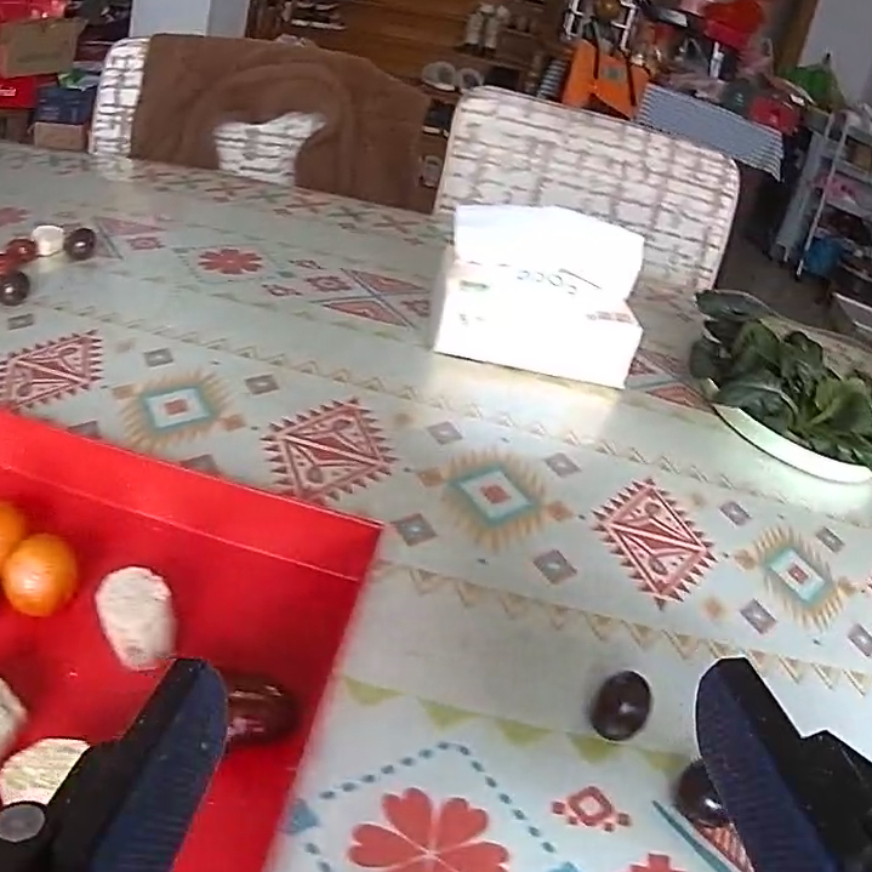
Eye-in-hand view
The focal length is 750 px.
Query: The dark fruit @ (623, 702): which way does the red tray @ (260, 571) have to move to get there, right or left?
Result: right
Query: The tissue box @ (523, 319) is the target. Which way does the red tray @ (260, 571) have to move in the image to reach it, right or left?
Result: right
Query: The dark fruit @ (623, 702) doesn't move. Which direction in the frame, up or down, does the tissue box @ (523, 319) have to travel to reach it?
Result: down
Query: The red tray @ (260, 571) doesn't move. Which direction in the frame, up or down, does the tissue box @ (523, 319) have to travel to reach it?
Result: down
Query: From this view, does the tissue box @ (523, 319) appear narrower than 10 centimeters? Reply YES or NO.
Result: YES
Query: Is the tissue box @ (523, 319) farther from or closer to the camera than the red tray @ (260, 571)? State which.
Result: farther
Query: quick depth q: does the dark fruit @ (623, 702) need to go farther from the cam or closer to the cam to get to the tissue box @ (523, 319)?
Result: farther
